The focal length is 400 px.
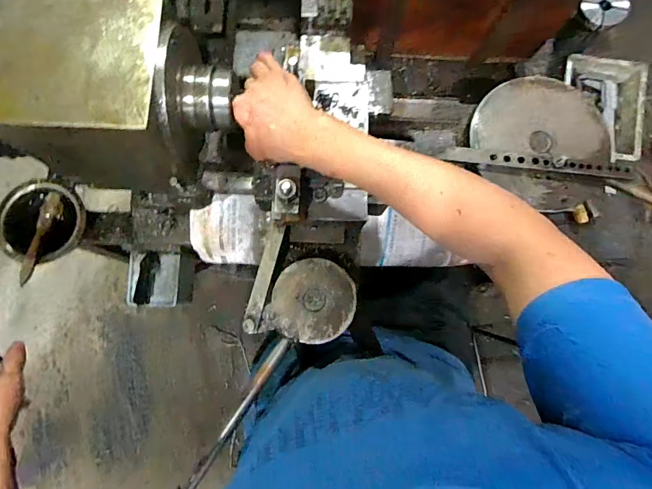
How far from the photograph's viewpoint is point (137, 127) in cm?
37.5

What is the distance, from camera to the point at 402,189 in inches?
14.32

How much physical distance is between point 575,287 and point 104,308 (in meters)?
1.410

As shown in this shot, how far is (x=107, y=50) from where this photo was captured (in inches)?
15.26

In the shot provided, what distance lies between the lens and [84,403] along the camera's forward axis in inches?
49.80

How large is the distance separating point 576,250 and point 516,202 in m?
0.057

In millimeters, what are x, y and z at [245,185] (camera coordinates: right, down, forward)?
(-111, -80, 542)

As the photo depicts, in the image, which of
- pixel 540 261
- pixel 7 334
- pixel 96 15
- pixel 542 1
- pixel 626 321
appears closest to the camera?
pixel 626 321

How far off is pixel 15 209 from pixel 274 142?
47.0 cm

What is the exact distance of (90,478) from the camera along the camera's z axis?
120.6 cm

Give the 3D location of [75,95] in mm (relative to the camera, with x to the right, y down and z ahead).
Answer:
(-243, -145, 376)

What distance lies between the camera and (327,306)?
47.8cm

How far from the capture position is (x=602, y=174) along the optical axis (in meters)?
0.549

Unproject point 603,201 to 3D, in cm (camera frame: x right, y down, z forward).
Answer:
(46.1, -7.1, 69.3)

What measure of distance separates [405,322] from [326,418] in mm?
368

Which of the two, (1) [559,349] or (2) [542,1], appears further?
(2) [542,1]

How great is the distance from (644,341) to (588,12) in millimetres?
623

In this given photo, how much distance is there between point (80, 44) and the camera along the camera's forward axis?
381mm

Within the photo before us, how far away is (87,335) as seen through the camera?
1.303 metres

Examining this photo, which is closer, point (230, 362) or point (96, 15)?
point (96, 15)

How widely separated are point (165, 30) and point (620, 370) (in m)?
0.474

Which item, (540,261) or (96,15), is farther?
(96,15)

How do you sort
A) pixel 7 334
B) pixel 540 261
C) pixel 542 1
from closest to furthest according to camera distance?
pixel 540 261, pixel 542 1, pixel 7 334
